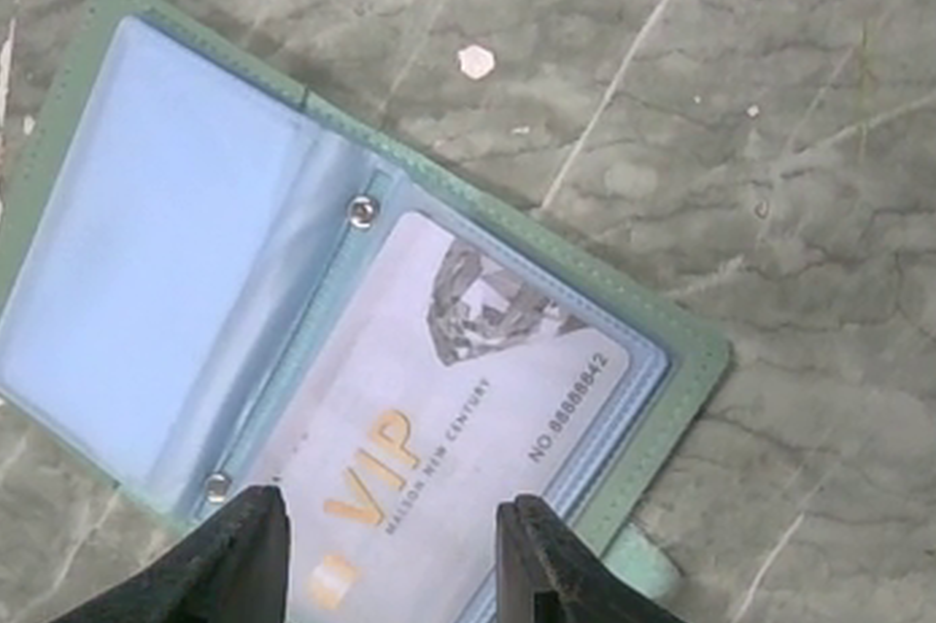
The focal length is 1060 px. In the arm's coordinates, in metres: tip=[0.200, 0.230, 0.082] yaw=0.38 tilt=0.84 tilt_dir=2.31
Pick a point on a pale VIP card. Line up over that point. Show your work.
Pale VIP card: at (454, 387)
Spot straight below the gripper: (535, 439)
Offset right in the picture ≈ -0.017 m
Offset up in the picture ≈ 0.010 m
Picture right, in the arm's axes = (cos(yaw), sin(yaw)) = (cos(0.38), sin(0.38)) = (0.929, 0.371)
Picture up, in the arm's axes = (-sin(yaw), cos(yaw)) = (-0.371, 0.929)
Move = offset right · picture right + offset up · picture up = -0.017 · (0.929, 0.371) + 0.010 · (-0.371, 0.929) = (-0.020, 0.003) m
Target = tip + move = (0.200, 0.230) + (-0.020, 0.003) = (0.180, 0.233) m
Distance to move = √((-0.020)² + 0.003²) = 0.02022 m
Lined up before moving (within 0.02 m)? 0.02022 ≥ 0.02, so no
